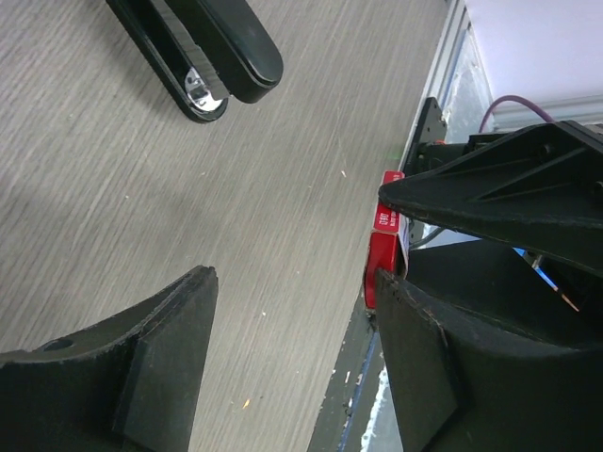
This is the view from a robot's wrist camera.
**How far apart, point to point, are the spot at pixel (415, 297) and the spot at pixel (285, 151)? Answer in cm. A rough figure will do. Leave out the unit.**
22

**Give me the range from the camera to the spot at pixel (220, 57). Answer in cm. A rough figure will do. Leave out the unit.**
19

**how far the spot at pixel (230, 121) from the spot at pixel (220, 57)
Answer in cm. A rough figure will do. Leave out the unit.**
7

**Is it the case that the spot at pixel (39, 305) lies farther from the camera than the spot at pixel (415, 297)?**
yes

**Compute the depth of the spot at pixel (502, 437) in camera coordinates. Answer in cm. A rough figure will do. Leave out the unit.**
6

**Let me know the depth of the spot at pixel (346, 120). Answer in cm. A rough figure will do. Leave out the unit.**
37

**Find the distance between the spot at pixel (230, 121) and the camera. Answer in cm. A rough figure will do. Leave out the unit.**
26

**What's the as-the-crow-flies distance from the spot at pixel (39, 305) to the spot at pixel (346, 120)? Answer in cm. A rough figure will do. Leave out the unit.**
29

